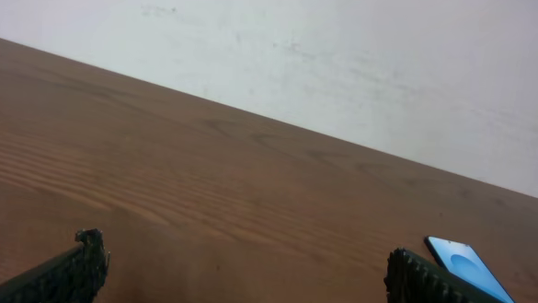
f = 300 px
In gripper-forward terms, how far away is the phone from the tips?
around 0.230 m
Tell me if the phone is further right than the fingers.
yep
